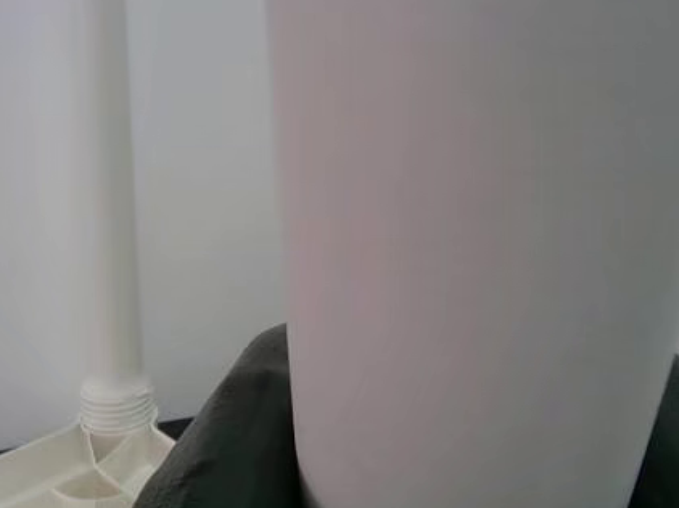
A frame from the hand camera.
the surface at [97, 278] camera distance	15.2 in
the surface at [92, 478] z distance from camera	15.9 in
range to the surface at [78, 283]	15.2 in
